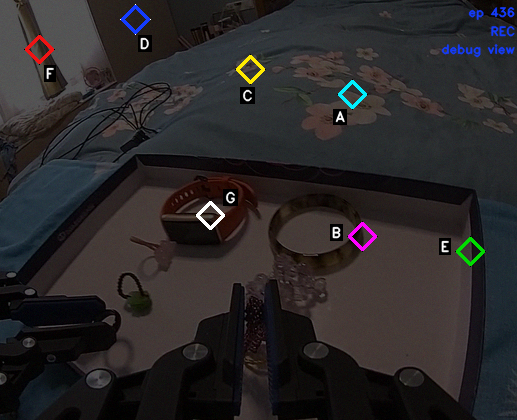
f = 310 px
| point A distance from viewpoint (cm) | 47.6 |
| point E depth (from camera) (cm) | 14.9 |
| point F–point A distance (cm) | 246.7 |
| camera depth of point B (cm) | 19.4 |
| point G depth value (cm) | 20.2 |
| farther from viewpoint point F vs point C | point F |
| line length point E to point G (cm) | 16.4 |
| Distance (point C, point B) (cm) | 59.4 |
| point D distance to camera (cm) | 210.1 |
